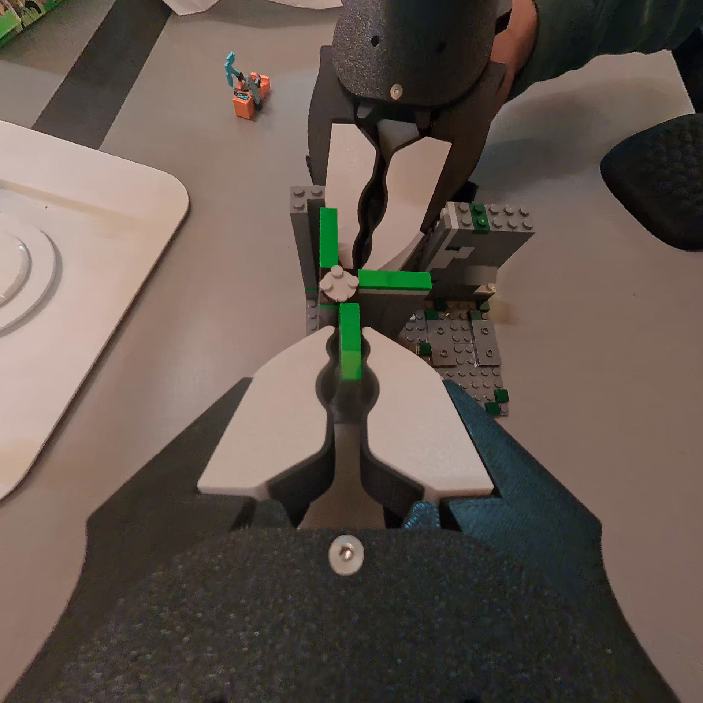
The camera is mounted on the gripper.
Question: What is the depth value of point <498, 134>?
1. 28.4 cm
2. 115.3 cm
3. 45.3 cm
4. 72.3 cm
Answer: 1

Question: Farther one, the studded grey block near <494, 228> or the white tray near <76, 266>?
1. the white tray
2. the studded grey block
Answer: 1

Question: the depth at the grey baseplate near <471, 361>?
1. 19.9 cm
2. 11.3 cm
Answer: 1

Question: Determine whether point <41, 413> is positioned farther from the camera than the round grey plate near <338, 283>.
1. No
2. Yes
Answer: 2

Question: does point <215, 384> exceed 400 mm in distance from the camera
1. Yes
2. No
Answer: 2

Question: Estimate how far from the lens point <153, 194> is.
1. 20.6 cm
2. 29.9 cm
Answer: 1

